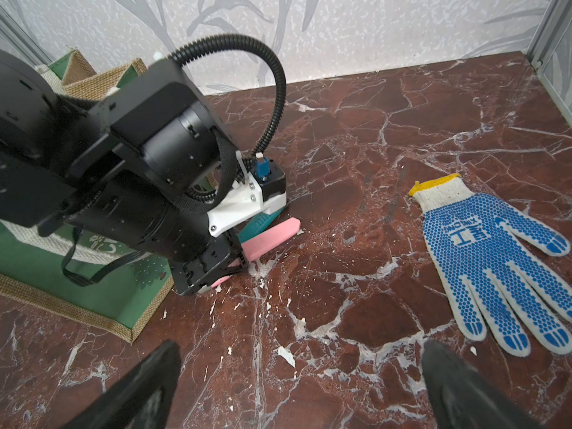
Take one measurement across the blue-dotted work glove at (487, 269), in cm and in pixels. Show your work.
Real size ≈ 15.2 cm
Edge pixels: (443, 286), (567, 239)
Size in pixels = √((567 - 443)² + (286 - 239)²) = 133 px
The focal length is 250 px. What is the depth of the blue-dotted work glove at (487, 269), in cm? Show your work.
Depth = focal length × real size / size in pixels = 250 × 15.2 / 133 = 28.6 cm
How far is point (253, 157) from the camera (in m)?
0.249
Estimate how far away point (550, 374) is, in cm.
23.8
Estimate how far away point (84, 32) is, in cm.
62.1
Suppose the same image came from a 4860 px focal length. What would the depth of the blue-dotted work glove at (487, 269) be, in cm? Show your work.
Depth = focal length × real size / size in pixels = 4860 × 15.2 / 133 = 555.4 cm
